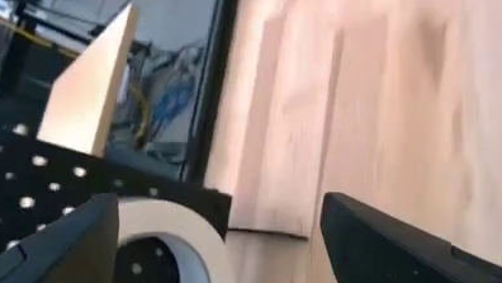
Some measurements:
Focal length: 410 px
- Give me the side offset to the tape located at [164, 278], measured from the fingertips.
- left: 1.1 inches
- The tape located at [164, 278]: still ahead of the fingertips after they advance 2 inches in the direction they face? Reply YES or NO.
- YES
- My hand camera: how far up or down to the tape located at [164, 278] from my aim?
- down: 4.7 inches
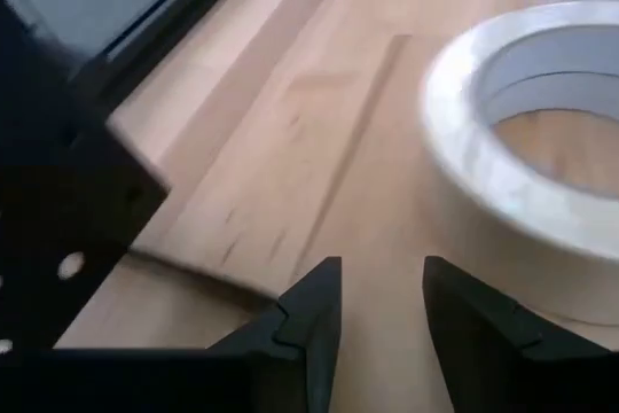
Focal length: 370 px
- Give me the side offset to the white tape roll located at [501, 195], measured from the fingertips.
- right: 1.1 inches
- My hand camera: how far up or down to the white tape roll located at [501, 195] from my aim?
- up: 1.0 inches
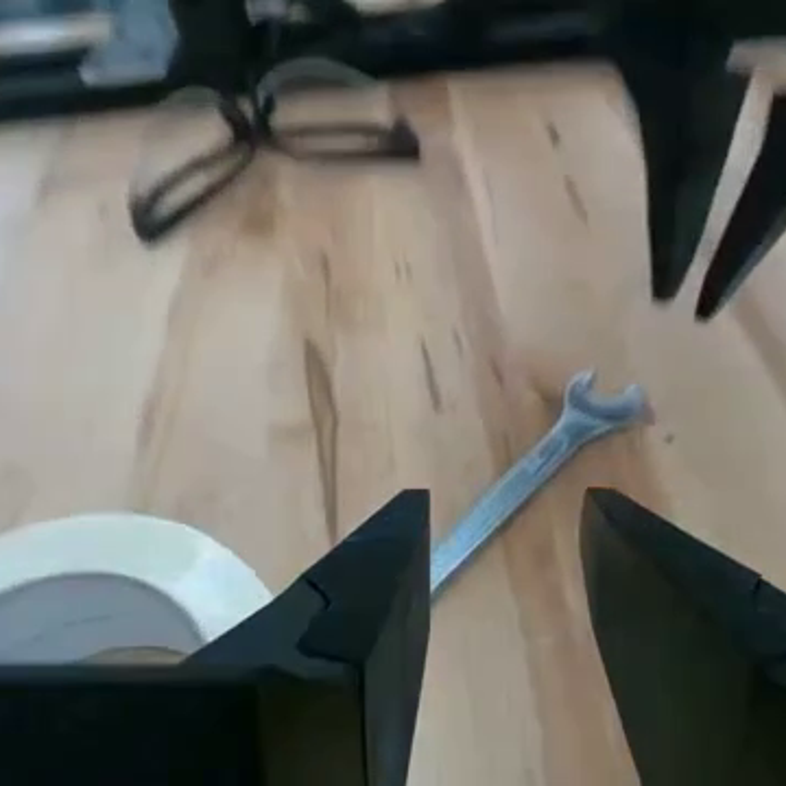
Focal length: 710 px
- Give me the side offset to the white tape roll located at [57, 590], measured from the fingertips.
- left: 4.1 inches
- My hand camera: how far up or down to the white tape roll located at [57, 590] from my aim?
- down: 1.8 inches
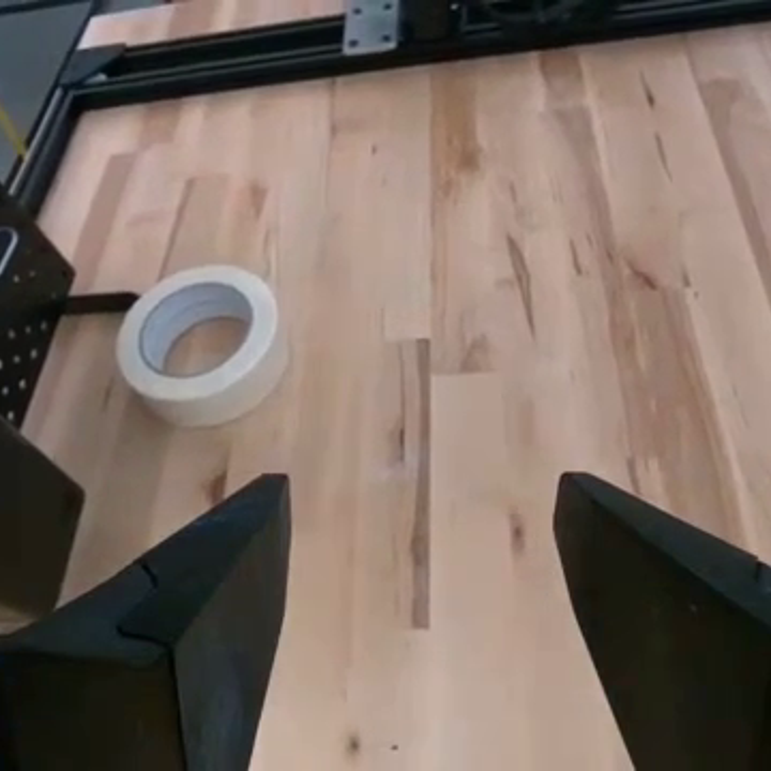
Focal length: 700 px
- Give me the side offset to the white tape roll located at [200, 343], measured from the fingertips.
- left: 5.4 inches
